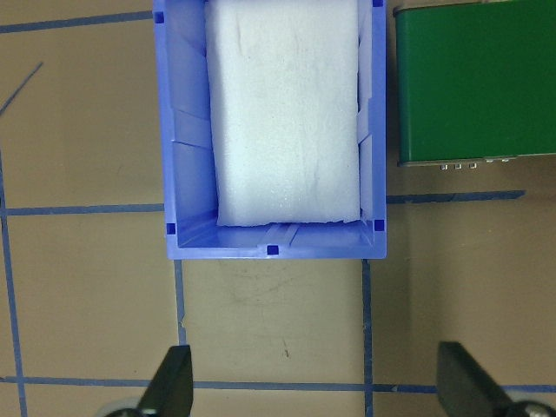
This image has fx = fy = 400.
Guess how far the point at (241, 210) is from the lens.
Along the camera's viewing axis, the point at (241, 210) is 468 millimeters out.

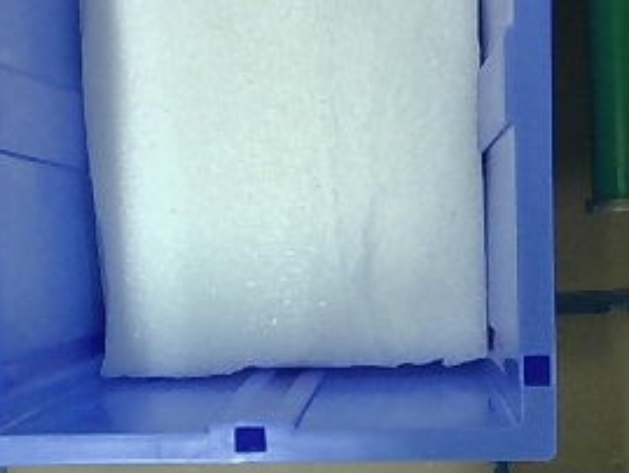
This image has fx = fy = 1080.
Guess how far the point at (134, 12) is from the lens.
Along the camera's viewing axis, the point at (134, 12) is 466 millimeters out.

